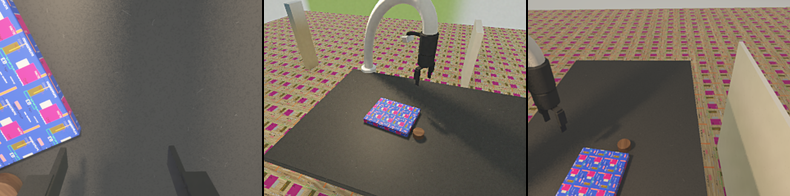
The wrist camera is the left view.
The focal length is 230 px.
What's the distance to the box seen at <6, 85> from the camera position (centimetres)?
25.2 cm

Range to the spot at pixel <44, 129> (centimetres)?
27.1 cm

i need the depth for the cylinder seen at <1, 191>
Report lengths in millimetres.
289 mm

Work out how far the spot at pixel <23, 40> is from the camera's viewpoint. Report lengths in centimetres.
23.9 cm

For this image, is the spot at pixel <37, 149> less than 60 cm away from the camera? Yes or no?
yes

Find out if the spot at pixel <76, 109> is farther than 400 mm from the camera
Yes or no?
no

